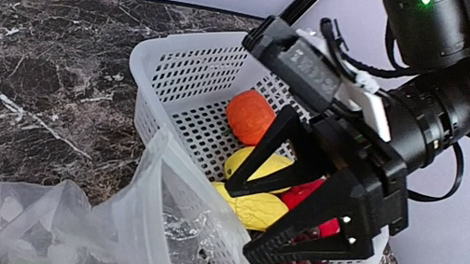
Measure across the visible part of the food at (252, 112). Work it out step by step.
Physical size ~ 6.1 cm
Edges: (233, 132), (266, 100)
Size in the image = sqrt((266 - 233)**2 + (132 - 100)**2) = 46 px
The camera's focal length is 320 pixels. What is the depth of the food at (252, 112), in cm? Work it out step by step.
Depth = focal length * physical size / size in the image = 320 * 6.1 / 46 = 42.4 cm
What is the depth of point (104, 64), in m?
0.41
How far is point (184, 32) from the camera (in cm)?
53.5
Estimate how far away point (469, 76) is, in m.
0.16
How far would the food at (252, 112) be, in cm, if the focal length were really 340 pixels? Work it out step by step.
Depth = focal length * physical size / size in the image = 340 * 6.1 / 46 = 45.1 cm
